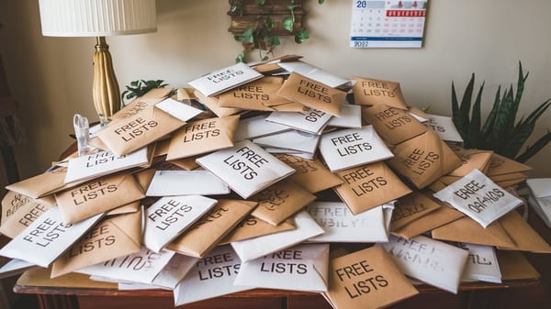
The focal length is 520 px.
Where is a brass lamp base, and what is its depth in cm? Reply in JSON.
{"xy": [105, 82], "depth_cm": 138.1}
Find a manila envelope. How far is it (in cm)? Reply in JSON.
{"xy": [102, 243], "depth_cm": 94.1}
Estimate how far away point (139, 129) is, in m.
1.055
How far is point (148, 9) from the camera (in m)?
1.300
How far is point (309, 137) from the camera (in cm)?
108.6
